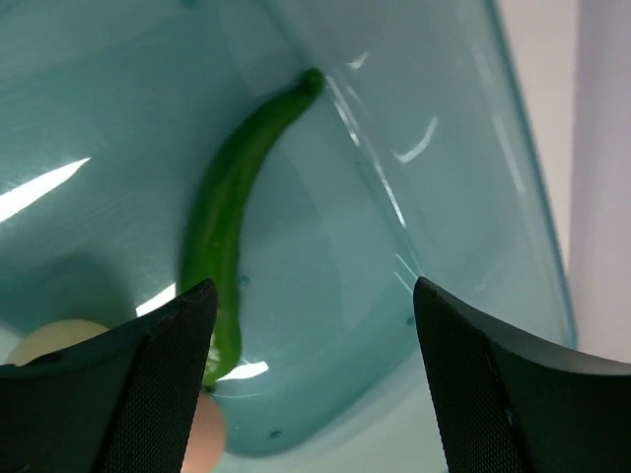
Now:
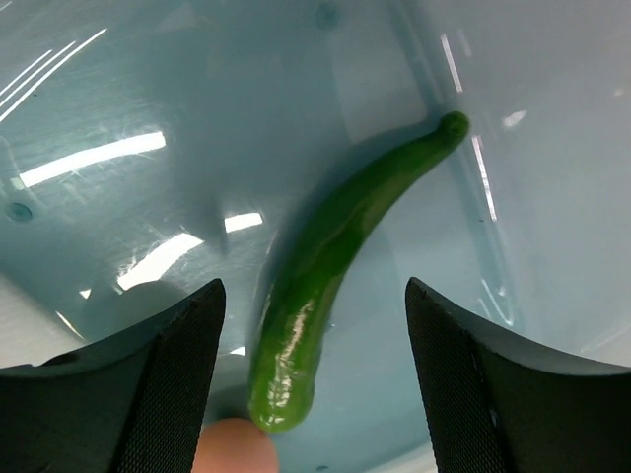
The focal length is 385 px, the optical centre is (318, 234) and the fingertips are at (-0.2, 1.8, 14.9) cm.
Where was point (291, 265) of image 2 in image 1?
[195, 232]
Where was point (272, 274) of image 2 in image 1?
[181, 236]
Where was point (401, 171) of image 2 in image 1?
[274, 119]
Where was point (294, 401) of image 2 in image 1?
[222, 344]
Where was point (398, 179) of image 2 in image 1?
[273, 125]
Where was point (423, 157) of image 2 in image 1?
[290, 105]
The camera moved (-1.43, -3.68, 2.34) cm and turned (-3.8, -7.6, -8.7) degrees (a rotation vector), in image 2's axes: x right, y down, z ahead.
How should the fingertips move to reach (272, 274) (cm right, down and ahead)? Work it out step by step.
Match in image 1: (181, 236)
Lens distortion: small
With the camera's turn undone = (181, 236) rotated by (3.8, 7.6, 8.7) degrees = (239, 195)
Disparity in y = 195 − 274 = -79 px
Pixels from centre = 195 − 234 = -39 px
Depth = (focal length × move down − pixels from centre × move ahead) / disparity = (385 × (-3.68) − (-39) × 2.34) / (-79) = (-1416.8 − (-91.26)) / (-79) = -1325.54 / (-79) = 16.8 cm
Right of the camera = (x − centre x) × depth / focal length = (272 − 318) × 16.8 / 385 = -2.0 cm
Down from the camera = (y − centre y) × depth / focal length = (274 − 234) × 16.8 / 385 = 1.7 cm
Offset = (right, down, depth) − fingertips = (-2.0, 1.7, 16.8) − (-0.2, 1.8, 14.9) = (-1.8, -0.1, 1.9) cm
Between the fingers? maybe
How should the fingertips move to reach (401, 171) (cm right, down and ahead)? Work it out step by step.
Match in image 1: (274, 119)
Lens distortion: small
With the camera's turn undone = (274, 119) rotated by (3.8, 7.6, 8.7) degrees = (345, 90)
Disparity in y = 90 − 171 = -81 px
Pixels from centre = 90 − 234 = -144 px
Depth = (focal length × move down − pixels from centre × move ahead) / disparity = (385 × (-3.68) − (-144) × 2.34) / (-81) = (-1416.8 − (-336.96)) / (-81) = -1079.84 / (-81) = 13.3 cm
Right of the camera = (x − centre x) × depth / focal length = (401 − 318) × 13.3 / 385 = 2.9 cm
Down from the camera = (y − centre y) × depth / focal length = (171 − 234) × 13.3 / 385 = -2.2 cm
Offset = (right, down, depth) − fingertips = (2.9, -2.2, 13.3) − (-0.2, 1.8, 14.9) = (3.1, -4.0, -1.6) cm
Between the fingers? no
